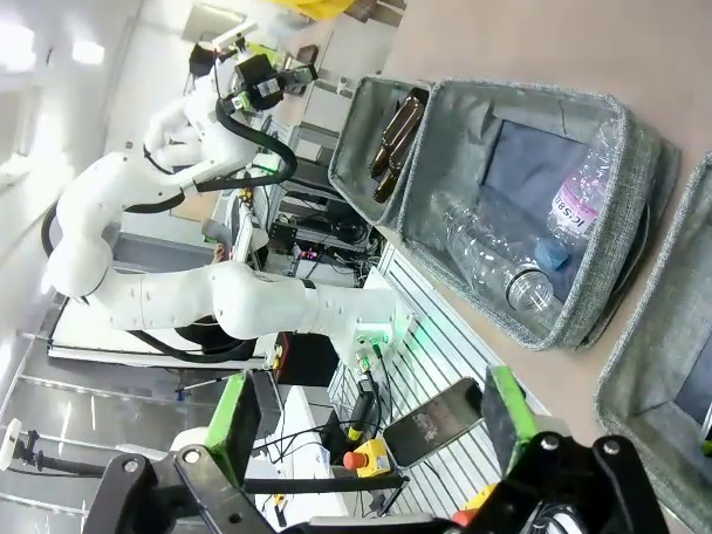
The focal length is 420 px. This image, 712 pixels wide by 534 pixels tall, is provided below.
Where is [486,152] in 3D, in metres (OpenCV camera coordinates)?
(0.172, -0.151, 0.529)

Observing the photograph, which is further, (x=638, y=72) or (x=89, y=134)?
(x=89, y=134)

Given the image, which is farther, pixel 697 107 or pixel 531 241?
pixel 531 241

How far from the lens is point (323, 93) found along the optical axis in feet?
7.807

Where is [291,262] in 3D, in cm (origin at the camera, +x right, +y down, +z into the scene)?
(-43.2, -2.7, 280.5)

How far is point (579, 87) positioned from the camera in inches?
16.37

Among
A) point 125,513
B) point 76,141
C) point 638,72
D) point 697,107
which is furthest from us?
point 76,141

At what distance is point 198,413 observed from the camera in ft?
10.465

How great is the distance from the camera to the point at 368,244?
2.473 m

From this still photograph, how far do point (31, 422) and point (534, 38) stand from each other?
3.731m

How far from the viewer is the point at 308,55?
2101 mm

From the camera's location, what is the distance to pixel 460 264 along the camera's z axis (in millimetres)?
500

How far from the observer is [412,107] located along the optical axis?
2.367 ft

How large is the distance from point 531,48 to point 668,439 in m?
0.496

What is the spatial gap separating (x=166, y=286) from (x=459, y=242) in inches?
22.32

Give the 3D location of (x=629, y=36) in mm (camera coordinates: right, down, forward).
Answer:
(298, -253, 348)

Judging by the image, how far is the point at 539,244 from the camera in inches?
17.04

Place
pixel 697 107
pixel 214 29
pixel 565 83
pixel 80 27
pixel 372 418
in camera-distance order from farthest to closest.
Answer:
pixel 214 29, pixel 80 27, pixel 372 418, pixel 565 83, pixel 697 107

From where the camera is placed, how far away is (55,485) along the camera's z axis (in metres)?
2.178

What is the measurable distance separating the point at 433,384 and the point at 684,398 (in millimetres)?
554

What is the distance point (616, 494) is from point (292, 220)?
2401 millimetres

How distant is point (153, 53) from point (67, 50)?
1.765 metres

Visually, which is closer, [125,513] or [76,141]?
[125,513]
